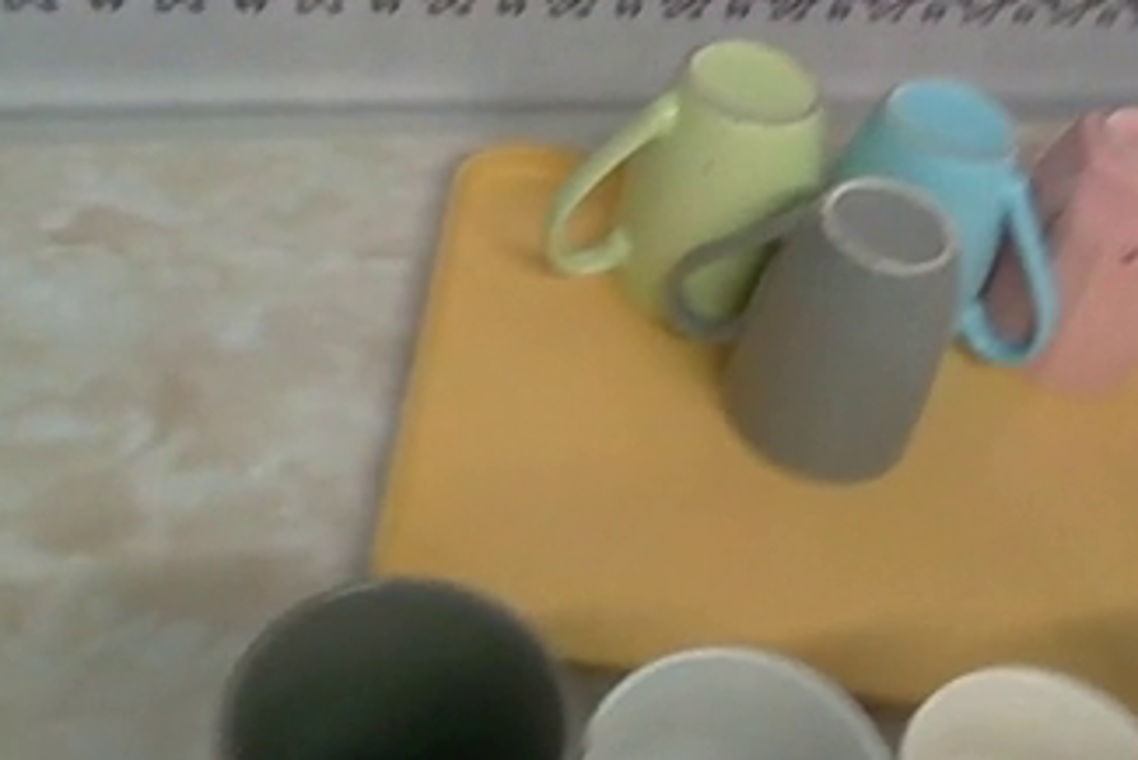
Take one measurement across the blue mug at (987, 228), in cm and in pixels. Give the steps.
True span ~ 11.5 cm
Opposite edges: (885, 104), (1056, 311)
Span in the image = sqrt((1056 - 885)**2 + (311 - 104)**2) = 268 px
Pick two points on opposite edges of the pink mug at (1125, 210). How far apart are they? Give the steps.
True span ~ 12.3 cm
Opposite edges: (1122, 384), (1127, 111)
Span in the image = sqrt((1127 - 1122)**2 + (384 - 111)**2) = 273 px
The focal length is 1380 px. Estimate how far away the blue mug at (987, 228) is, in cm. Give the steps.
Depth = focal length * true span / span in the image = 1380 * 11.5 / 268 = 59.2 cm
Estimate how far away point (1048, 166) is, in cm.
58.9
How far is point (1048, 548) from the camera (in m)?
0.551
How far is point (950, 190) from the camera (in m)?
0.545
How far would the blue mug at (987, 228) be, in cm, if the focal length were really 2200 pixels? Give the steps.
Depth = focal length * true span / span in the image = 2200 * 11.5 / 268 = 94.4 cm
